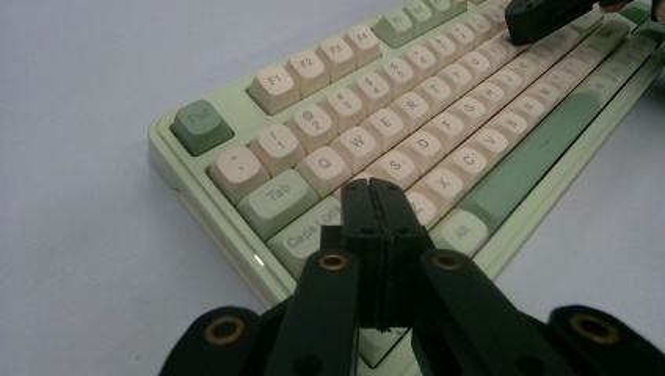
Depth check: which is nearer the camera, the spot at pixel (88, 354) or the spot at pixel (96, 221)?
the spot at pixel (88, 354)
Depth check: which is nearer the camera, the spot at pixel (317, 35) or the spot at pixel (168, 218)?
the spot at pixel (168, 218)
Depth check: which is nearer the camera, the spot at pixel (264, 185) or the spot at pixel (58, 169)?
the spot at pixel (264, 185)
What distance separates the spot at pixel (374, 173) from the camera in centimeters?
14.1 centimeters
